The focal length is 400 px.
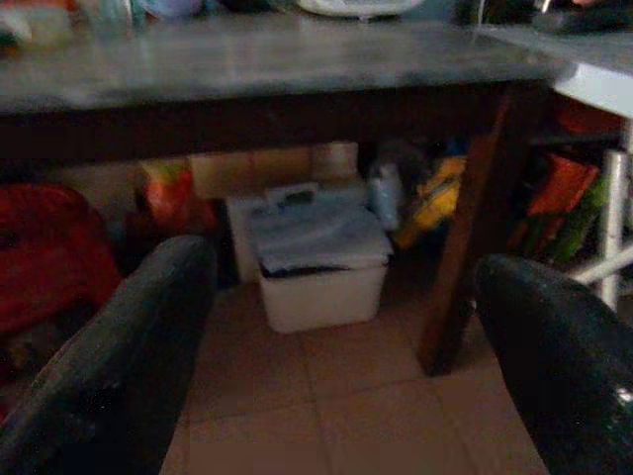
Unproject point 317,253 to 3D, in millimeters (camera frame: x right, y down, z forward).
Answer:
(1, 37, 928)

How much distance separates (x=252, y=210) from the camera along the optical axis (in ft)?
3.49

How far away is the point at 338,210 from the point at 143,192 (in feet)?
1.96

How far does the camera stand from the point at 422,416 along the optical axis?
2.879 feet

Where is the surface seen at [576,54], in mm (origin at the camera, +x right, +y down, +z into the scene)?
(350, -247, 535)

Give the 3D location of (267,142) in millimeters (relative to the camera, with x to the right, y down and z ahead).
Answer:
(-63, -119, 504)

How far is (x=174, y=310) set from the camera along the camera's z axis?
0.247 ft

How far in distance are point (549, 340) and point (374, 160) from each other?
117.9 cm

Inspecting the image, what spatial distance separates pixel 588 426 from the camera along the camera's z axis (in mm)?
63

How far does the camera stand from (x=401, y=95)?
0.49 metres

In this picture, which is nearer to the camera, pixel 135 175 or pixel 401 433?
pixel 401 433

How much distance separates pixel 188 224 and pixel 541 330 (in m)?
1.10

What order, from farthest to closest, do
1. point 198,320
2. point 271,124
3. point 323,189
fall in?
point 323,189
point 271,124
point 198,320

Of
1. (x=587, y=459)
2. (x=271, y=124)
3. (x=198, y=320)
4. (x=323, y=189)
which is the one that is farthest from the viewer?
(x=323, y=189)

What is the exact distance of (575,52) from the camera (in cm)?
54.7

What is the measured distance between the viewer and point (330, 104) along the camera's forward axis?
485 mm

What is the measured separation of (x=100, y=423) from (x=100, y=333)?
1.4 cm

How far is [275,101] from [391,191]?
0.70 m

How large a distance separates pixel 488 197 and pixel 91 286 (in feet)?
2.25

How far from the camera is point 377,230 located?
100.6cm

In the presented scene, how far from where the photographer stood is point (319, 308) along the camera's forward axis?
3.340 ft

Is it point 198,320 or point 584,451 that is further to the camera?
point 198,320

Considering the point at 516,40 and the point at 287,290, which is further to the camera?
the point at 287,290
